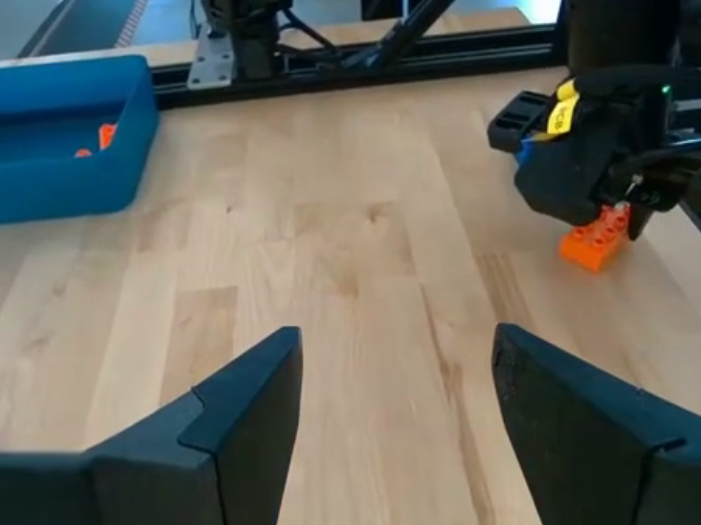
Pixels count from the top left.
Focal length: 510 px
Input: Under 74 cm from the camera, the surface at [61, 316]? True or false?
Output: true
Input: Answer this for the image: the surface at [336, 502] closer to the camera than the surface at [296, 365]? True or false?
Output: false
Input: Pick the nearer of the surface at [20, 218] and the surface at [28, 19].
Output: the surface at [20, 218]
Input: What's the distance to the surface at [90, 504] from the camera position? In cm, please. No need to be exact.
Output: about 4 cm
Input: Calculate the distance from the surface at [20, 218] to the surface at [90, 504]. In cm, please. No need to be exact.
Output: about 51 cm
Input: Say the depth of the surface at [244, 47]. In cm, please. No need to be exact.
Output: about 55 cm
